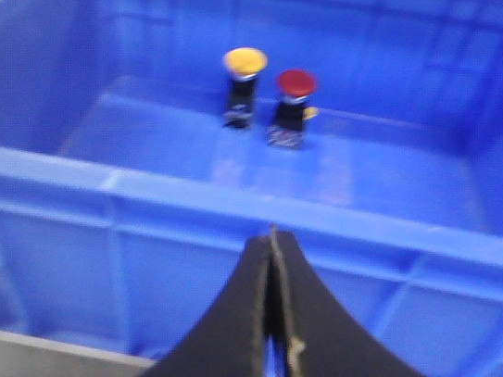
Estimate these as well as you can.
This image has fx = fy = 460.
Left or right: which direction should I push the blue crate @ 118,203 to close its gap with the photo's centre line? right
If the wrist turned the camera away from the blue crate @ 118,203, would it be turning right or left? right
